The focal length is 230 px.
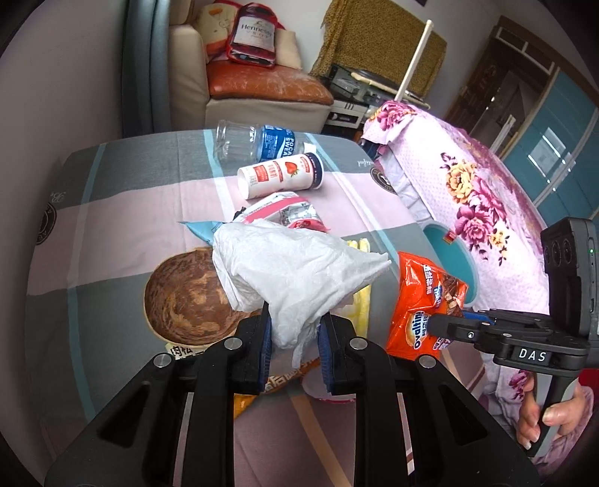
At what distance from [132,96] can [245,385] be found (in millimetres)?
1001

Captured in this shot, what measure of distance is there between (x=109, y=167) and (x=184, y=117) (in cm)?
68.9

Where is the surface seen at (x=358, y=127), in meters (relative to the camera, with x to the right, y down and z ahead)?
(0.491, -0.866, 1.521)

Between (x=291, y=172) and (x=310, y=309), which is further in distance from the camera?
(x=291, y=172)

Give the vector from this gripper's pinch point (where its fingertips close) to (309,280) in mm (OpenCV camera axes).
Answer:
(7, -18, -27)

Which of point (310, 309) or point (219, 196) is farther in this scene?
point (219, 196)

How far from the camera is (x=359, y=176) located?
413mm

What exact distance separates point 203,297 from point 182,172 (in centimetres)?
19.4

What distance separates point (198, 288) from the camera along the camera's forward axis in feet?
0.708

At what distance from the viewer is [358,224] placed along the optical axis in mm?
333

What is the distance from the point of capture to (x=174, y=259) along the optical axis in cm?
20.5

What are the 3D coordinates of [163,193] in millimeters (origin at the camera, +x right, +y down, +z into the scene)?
(-174, -67, 270)

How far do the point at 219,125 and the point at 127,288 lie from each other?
0.800 ft

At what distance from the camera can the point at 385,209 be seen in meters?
0.376

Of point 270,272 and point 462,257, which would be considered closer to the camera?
point 270,272

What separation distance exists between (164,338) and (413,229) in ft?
1.305

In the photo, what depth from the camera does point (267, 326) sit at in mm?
92

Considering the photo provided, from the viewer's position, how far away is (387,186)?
42.1 centimetres

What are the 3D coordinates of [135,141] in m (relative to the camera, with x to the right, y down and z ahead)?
(-0.286, -0.185, 0.314)

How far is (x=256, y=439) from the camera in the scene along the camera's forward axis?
0.483 feet

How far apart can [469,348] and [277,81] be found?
118.3 cm

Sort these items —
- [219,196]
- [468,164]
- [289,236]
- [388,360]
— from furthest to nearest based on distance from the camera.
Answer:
[468,164]
[219,196]
[289,236]
[388,360]

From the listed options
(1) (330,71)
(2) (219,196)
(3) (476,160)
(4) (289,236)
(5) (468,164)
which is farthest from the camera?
(1) (330,71)

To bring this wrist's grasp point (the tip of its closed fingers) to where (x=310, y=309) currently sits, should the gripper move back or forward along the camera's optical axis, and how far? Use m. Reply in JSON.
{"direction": "back", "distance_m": 0.036}

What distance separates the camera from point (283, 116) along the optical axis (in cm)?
99.3

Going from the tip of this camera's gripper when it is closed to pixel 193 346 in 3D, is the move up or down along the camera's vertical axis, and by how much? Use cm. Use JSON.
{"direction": "down", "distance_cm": 4.1}

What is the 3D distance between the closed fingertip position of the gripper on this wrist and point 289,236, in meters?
0.039
